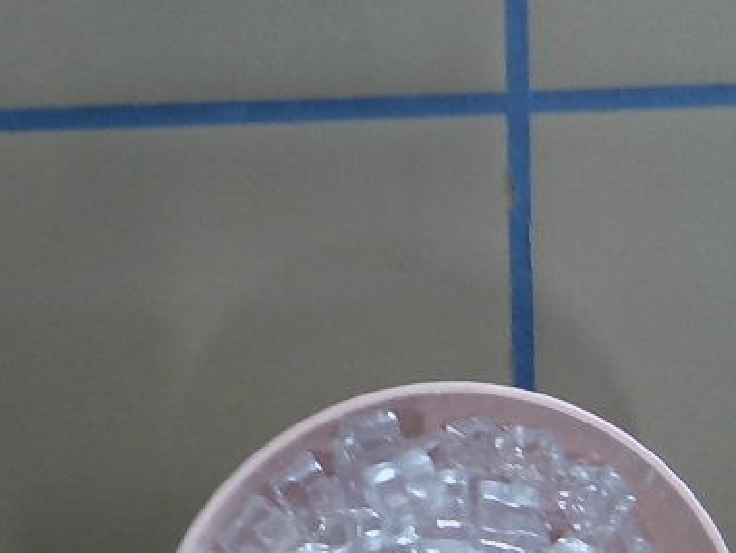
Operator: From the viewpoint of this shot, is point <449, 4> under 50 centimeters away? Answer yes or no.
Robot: Yes
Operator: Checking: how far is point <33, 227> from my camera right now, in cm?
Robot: 37.6
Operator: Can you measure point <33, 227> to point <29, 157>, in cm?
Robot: 3.0
